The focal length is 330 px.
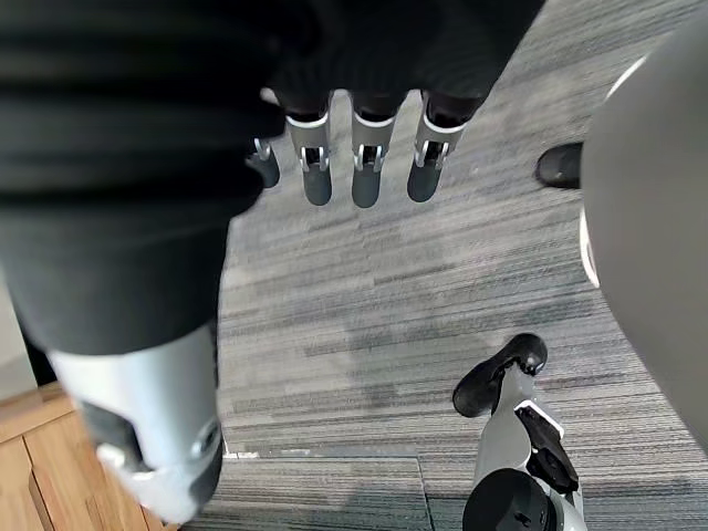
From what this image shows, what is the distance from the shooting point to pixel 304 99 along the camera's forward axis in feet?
0.274

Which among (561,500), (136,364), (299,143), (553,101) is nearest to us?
(136,364)

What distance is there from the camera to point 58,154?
1.72 inches

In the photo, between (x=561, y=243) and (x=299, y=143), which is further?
(x=561, y=243)

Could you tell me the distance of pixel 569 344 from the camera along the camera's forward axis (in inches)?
20.60

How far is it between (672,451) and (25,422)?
106.3cm

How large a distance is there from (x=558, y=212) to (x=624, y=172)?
17.73 inches

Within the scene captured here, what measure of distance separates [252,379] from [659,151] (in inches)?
28.72

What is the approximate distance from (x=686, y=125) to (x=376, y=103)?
0.356 ft

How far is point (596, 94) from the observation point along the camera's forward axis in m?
0.500

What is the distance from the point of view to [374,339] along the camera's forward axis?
625mm

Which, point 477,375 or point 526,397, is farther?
point 477,375

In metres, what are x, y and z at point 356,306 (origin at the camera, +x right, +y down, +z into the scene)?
(0.023, 0.054, 0.634)

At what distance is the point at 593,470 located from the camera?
1.704 ft

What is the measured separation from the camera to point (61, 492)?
61.8 cm

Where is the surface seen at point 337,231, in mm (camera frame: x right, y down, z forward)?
(-13, -91, 643)

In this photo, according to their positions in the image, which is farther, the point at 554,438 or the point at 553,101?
the point at 553,101

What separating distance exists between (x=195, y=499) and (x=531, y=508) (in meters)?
0.264

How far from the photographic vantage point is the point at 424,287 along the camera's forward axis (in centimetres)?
59.1

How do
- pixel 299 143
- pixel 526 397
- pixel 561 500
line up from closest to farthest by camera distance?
pixel 299 143 < pixel 561 500 < pixel 526 397

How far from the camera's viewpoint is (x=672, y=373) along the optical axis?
0.128 metres

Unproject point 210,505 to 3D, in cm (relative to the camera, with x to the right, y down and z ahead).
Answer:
(-31.0, 52.3, 77.0)

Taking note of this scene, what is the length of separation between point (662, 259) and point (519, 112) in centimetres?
51.2
